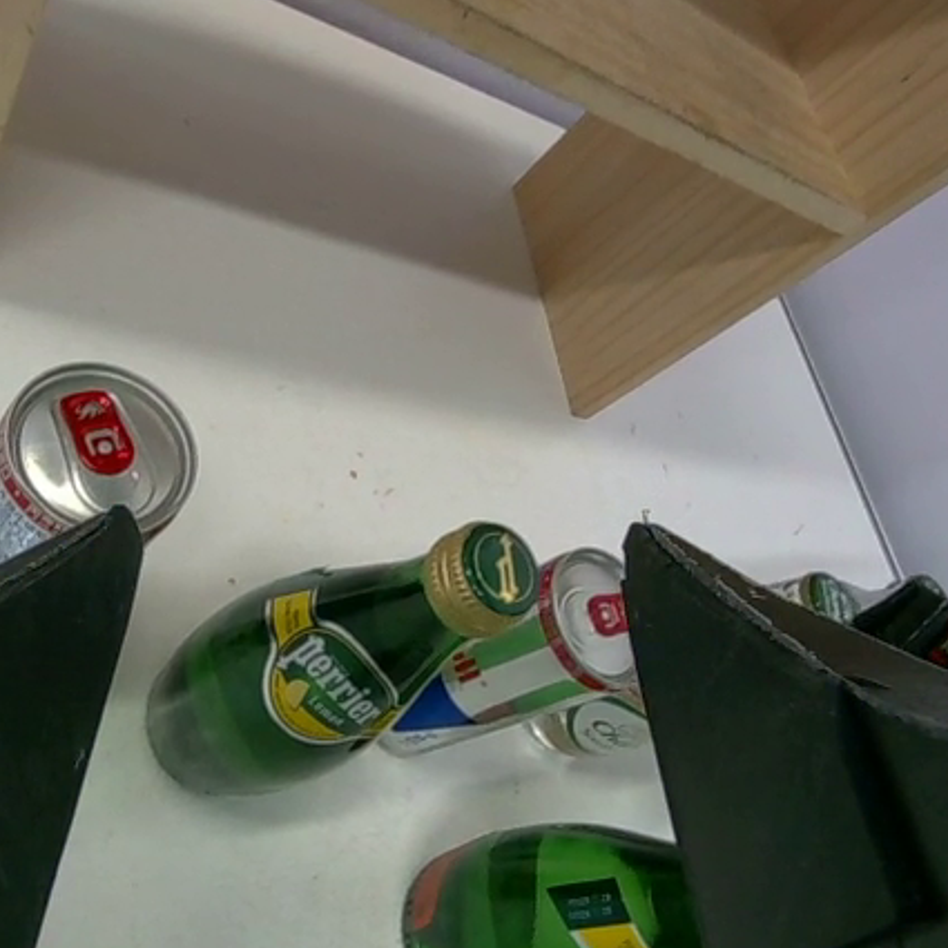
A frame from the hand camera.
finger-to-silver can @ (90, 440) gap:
4.5 inches
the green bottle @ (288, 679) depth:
10.2 inches
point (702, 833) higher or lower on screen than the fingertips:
lower
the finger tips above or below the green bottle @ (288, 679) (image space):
above
